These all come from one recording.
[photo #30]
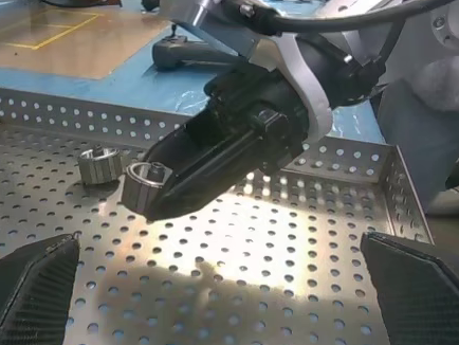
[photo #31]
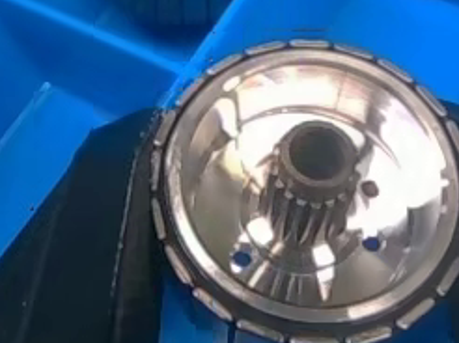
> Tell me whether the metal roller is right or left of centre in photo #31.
right
